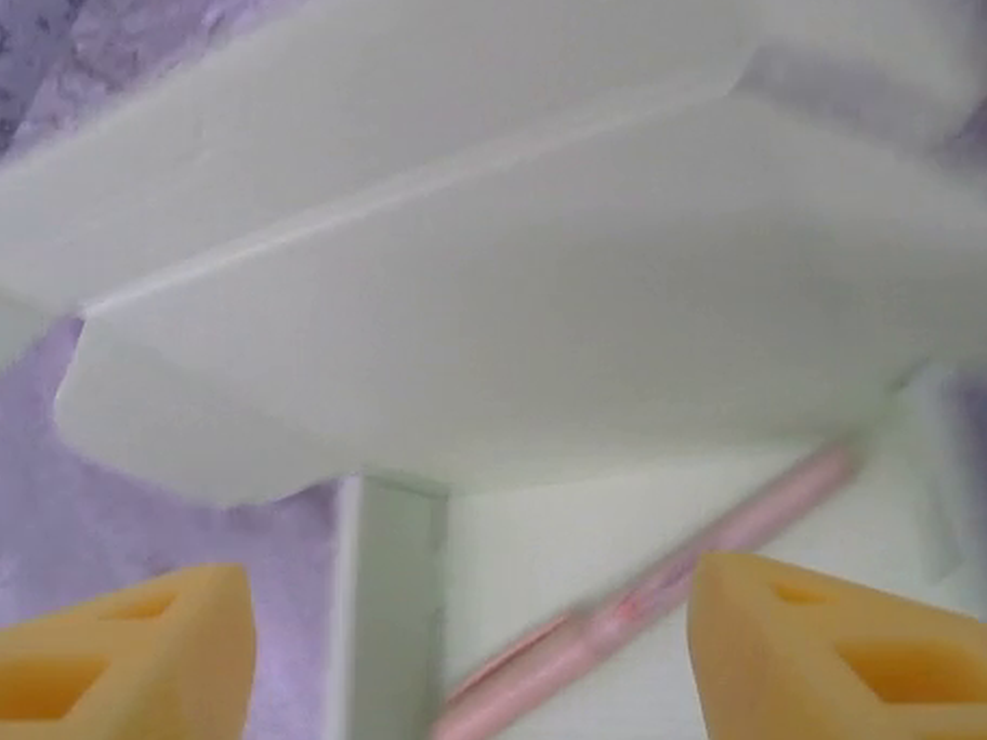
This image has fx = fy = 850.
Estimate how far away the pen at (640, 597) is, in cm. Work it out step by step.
Real size ≈ 14.0 cm
Edge pixels: (431, 738), (853, 454)
Size in pixels = √((853 − 431)² + (738 − 454)²) = 509 px
Depth = focal length × real size ÷ size in pixels = 850 × 14.0 ÷ 509 = 23.4 cm
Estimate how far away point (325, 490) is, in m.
0.309
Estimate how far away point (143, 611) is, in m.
0.079
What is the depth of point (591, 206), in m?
0.137
